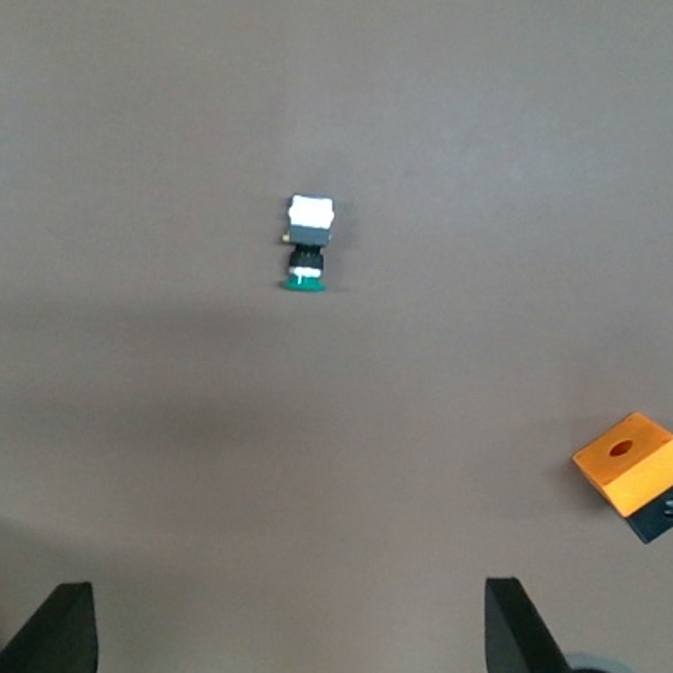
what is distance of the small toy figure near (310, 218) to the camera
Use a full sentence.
The estimated depth of the small toy figure near (310, 218) from the camera is 53.7 centimetres.
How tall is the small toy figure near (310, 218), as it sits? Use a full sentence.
In this pose, the height of the small toy figure near (310, 218) is 2.9 centimetres.
